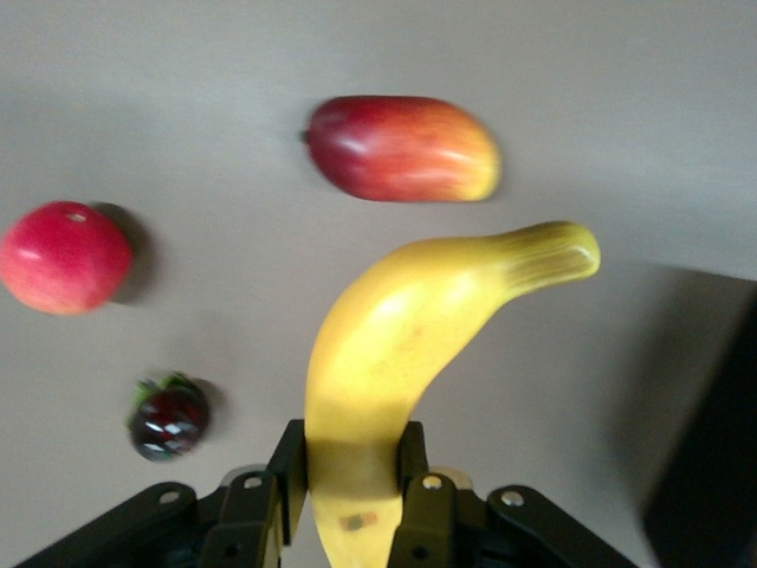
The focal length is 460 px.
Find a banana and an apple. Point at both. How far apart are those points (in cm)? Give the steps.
Banana: pixel (403, 320), depth: about 12.6 cm
Apple: pixel (64, 253), depth: about 29.7 cm
Difference in the image plane: about 21.6 cm
Depth difference = 29.7 - 12.6 = 17.1 cm
Straight-line distance = sqrt(difference in the image plane^2 + depth difference^2) = sqrt(21.6^2 + 17.1^2) = 27.5 cm
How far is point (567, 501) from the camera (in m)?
0.384
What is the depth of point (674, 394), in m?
0.350
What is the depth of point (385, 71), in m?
0.306
